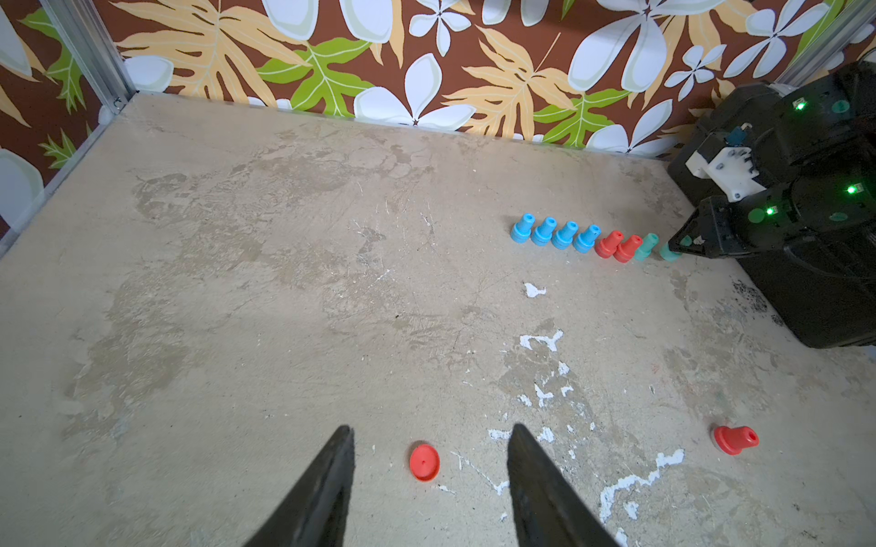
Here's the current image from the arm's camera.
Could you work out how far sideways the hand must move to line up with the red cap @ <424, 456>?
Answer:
0.9 cm left, roughly.
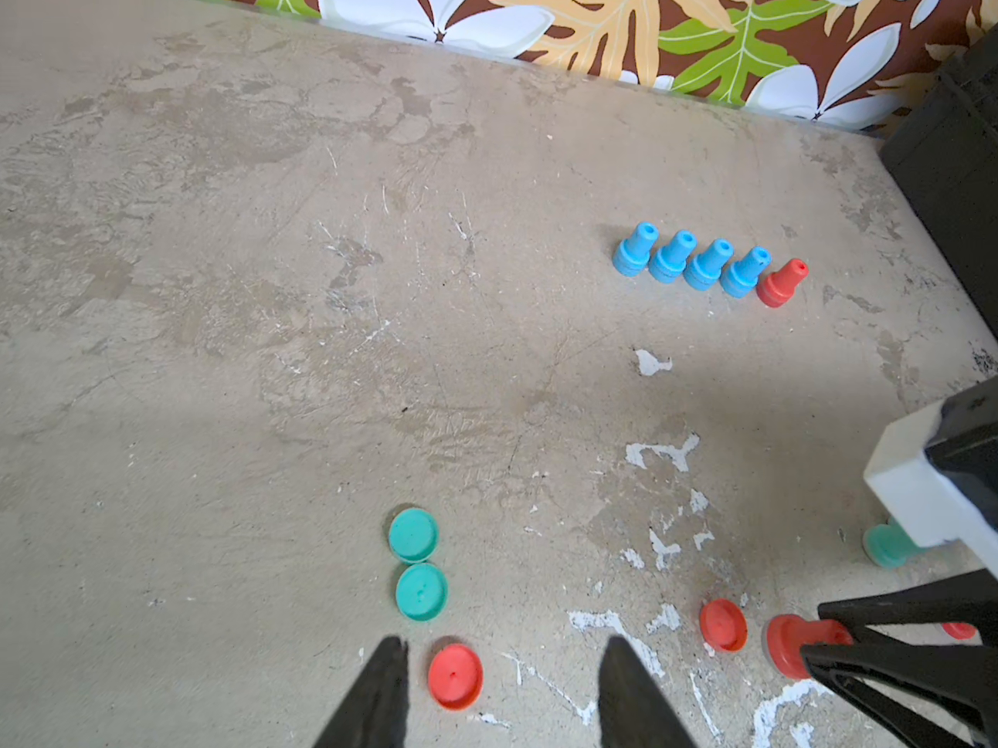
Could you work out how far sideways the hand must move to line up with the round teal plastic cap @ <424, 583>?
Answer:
4.3 cm left, roughly.
